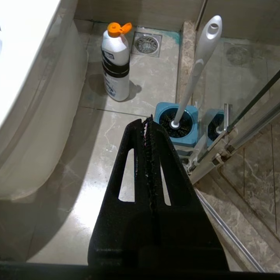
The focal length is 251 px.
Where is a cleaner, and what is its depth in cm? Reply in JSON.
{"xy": [115, 66], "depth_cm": 61.9}
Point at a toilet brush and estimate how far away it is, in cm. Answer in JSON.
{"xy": [199, 62], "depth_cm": 37.2}
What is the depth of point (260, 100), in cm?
29.5
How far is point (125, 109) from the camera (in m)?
0.755
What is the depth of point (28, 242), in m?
0.613
